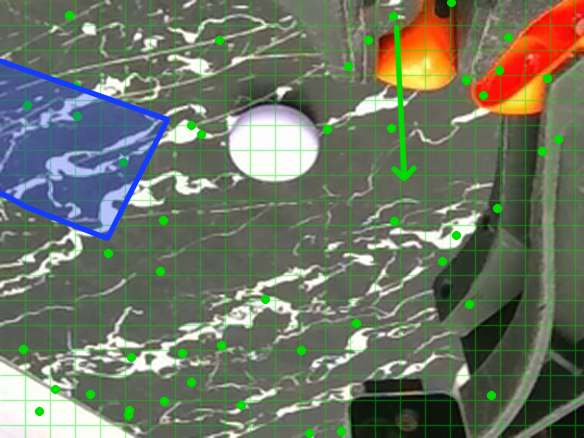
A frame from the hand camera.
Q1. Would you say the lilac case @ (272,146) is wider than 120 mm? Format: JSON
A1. {"result": false}

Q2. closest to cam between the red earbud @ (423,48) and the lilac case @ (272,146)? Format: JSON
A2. {"result": "red earbud"}

